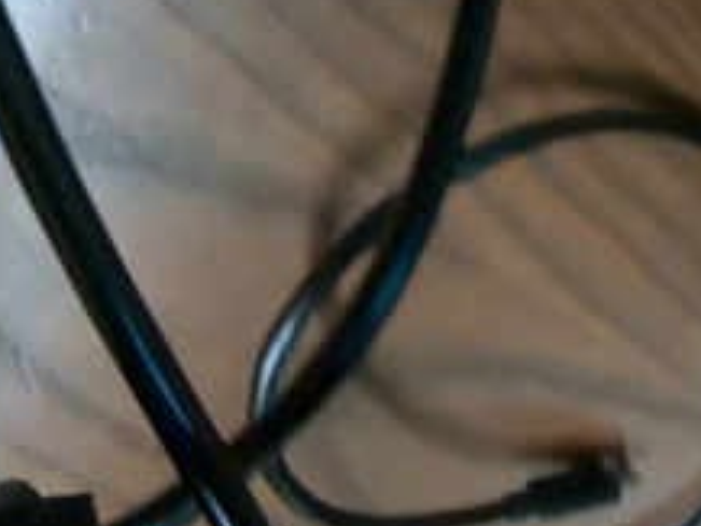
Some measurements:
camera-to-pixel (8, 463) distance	213 millimeters
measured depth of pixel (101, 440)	212 millimeters
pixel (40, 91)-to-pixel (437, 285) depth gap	34 millimeters
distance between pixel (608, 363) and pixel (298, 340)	65 millimeters
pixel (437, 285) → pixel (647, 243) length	41 millimeters
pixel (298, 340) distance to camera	201 millimeters
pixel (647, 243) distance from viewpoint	196 millimeters
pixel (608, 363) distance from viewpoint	215 millimeters
